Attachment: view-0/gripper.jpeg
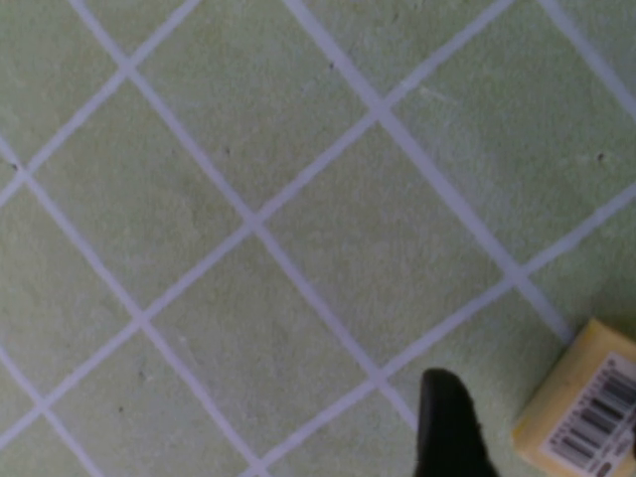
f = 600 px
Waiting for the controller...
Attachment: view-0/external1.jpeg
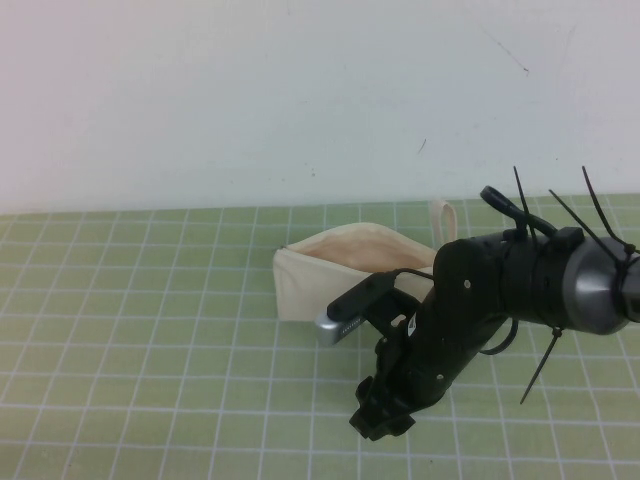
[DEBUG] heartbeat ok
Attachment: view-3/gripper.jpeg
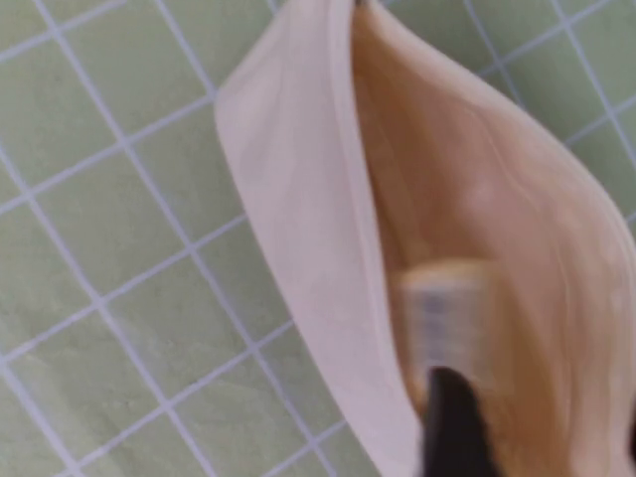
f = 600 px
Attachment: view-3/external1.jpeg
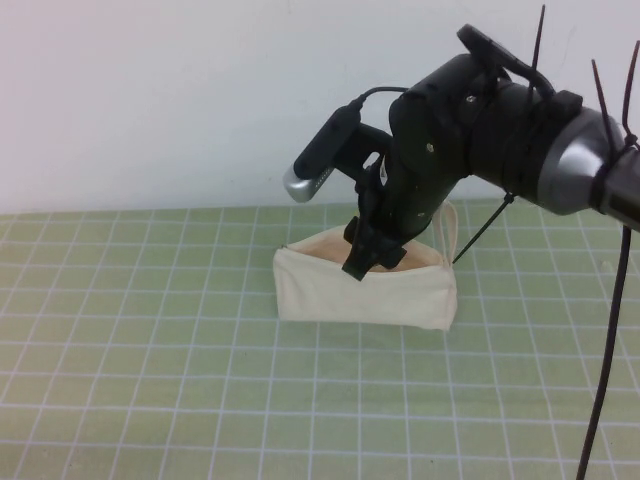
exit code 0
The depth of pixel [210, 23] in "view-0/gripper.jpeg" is 6.0 inches.
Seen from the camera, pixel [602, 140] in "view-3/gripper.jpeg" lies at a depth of 11.6 inches.
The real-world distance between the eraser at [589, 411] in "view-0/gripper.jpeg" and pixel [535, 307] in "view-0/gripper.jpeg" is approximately 1.0 inches.
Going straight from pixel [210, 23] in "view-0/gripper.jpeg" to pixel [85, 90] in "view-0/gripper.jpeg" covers 1.5 inches.
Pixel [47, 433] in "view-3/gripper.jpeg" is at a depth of 9.2 inches.
